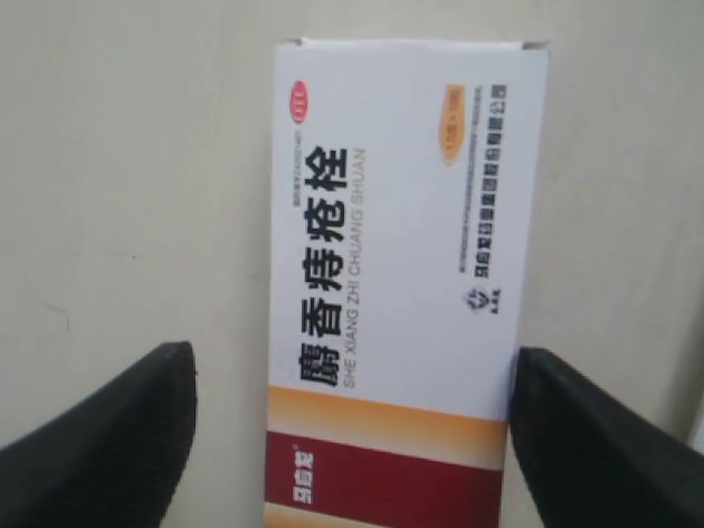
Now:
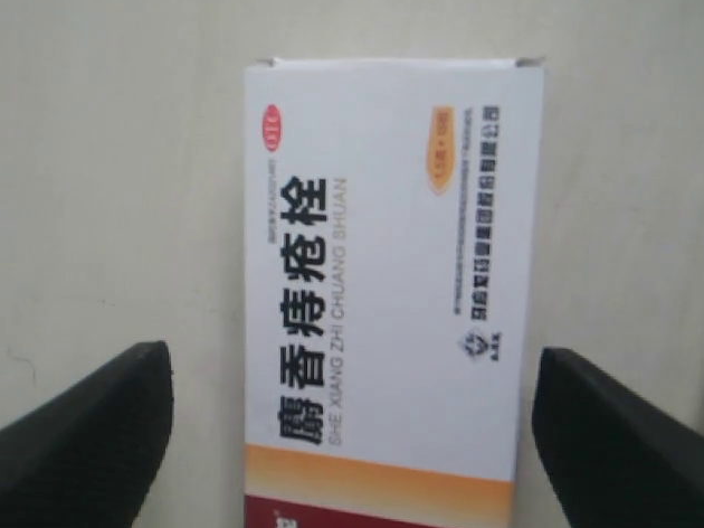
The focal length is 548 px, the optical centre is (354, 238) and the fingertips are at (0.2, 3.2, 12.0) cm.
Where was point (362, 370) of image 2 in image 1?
[375, 321]
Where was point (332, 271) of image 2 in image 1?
[350, 232]
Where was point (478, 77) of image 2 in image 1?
[488, 58]
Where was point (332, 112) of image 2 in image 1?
[354, 88]
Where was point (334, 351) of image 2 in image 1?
[350, 304]
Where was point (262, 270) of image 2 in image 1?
[286, 231]
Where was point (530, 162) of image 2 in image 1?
[532, 137]
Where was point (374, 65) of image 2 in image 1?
[393, 45]
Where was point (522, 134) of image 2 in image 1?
[526, 112]
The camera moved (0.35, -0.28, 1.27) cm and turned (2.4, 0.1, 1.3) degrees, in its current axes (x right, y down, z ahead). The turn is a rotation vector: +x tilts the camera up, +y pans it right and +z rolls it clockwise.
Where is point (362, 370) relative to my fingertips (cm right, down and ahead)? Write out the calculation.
Match in image 1: (375, 321)
Lens distortion: small
Without the rotation = (375, 321) rotated by (-2.4, -0.1, -1.3) degrees = (376, 344)
Shift in y = 344 - 370 = -26 px
Pixels from centre = 344 - 238 = 106 px
Depth = (focal length · move down - pixels from centre · move ahead) / shift = (548 · (-0.28) - 106 · 1.27) / (-26) = (-153.44 - 134.62) / (-26) = -288.06 / (-26) = 11.1 cm
Right of the camera = (x - centre x) · depth / focal length = (362 - 354) · 11.1 / 548 = 0.2 cm
Down from the camera = (y - centre y) · depth / focal length = (370 - 238) · 11.1 / 548 = 2.7 cm
Offset = (right, down, depth) - fingertips = (0.2, 2.7, 11.1) - (0.2, 3.2, 12.0) = (0.0, -0.5, -0.9) cm
Would closing now pinch that exact spot? yes
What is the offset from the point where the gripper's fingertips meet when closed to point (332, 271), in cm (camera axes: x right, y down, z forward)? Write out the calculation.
Match in image 1: (350, 232)
Lens distortion: small
Without the rotation = (350, 232) rotated by (-2.4, -0.1, -1.3) degrees = (349, 255)
Shift in x = 349 - 332 = 17 px
Pixels from centre = 349 - 354 = -5 px
Depth = (focal length · move right - pixels from centre · move ahead) / shift = (548 · 0.35 - (-5) · 1.27) / 17 = (191.8 - (-6.35)) / 17 = 198.15 / 17 = 11.7 cm
Right of the camera = (x - centre x) · depth / focal length = (332 - 354) · 11.7 / 548 = -0.5 cm
Down from the camera = (y - centre y) · depth / focal length = (271 - 238) · 11.7 / 548 = 0.7 cm
Offset = (right, down, depth) - fingertips = (-0.5, 0.7, 11.7) - (0.2, 3.2, 12.0) = (-0.7, -2.5, -0.3) cm
Would closing now pinch that exact spot? no
